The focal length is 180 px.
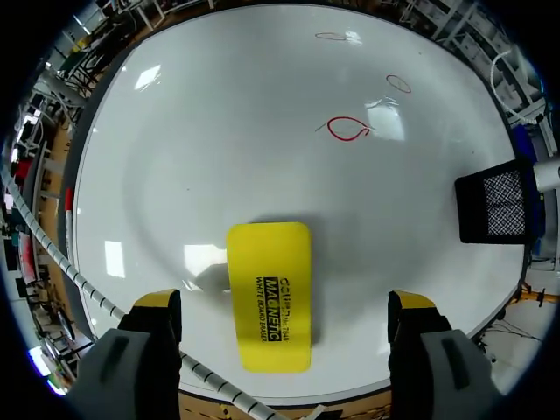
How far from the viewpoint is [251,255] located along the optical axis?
10.2cm

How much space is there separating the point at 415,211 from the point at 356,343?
0.12 m

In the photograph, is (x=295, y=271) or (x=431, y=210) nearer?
(x=295, y=271)

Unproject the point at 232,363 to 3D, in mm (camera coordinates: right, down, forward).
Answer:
(-47, 133, 120)

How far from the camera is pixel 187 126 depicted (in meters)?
0.14

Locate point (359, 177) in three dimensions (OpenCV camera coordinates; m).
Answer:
(0.058, -0.029, 0.134)

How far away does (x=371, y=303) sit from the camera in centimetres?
12.5

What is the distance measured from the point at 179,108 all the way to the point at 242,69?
76 millimetres

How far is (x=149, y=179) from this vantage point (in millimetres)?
134

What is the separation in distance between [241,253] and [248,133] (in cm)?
9.4

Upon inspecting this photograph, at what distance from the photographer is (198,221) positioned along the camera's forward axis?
13.1cm

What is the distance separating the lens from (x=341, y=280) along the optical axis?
0.13m

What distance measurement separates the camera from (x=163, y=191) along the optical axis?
0.436 feet

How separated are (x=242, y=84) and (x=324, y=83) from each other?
78 mm

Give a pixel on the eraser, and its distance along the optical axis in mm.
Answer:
[269,295], 100 mm

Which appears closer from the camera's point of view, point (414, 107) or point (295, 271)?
point (295, 271)

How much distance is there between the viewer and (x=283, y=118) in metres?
0.14
